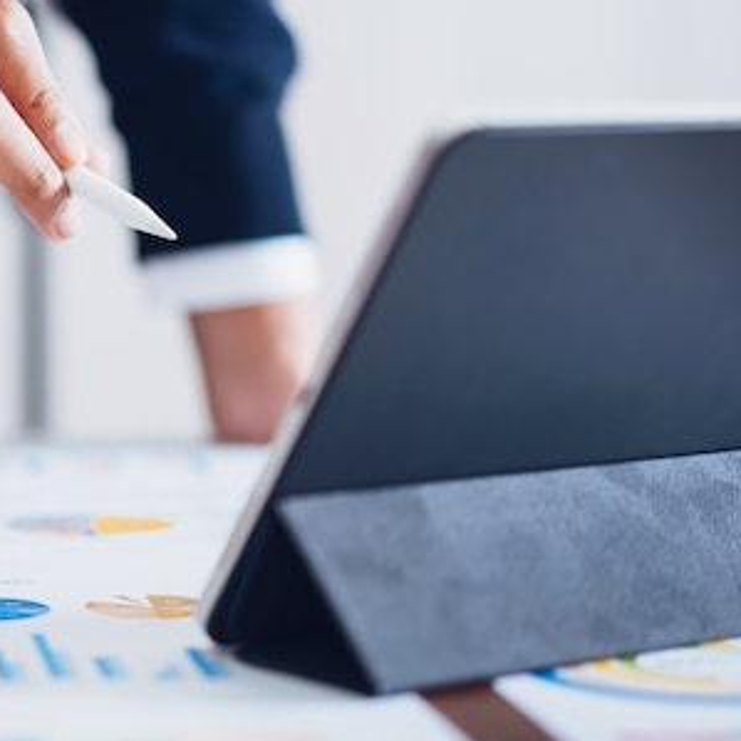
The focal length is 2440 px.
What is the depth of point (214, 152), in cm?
107.8
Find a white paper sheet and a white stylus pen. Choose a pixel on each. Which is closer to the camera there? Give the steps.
White paper sheet: at (16, 499), depth: about 91.7 cm
White stylus pen: at (117, 201), depth: about 76.6 cm
Depths: 76.6 < 91.7
Answer: white stylus pen
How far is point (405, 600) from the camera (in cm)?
66.4
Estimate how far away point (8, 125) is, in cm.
77.1
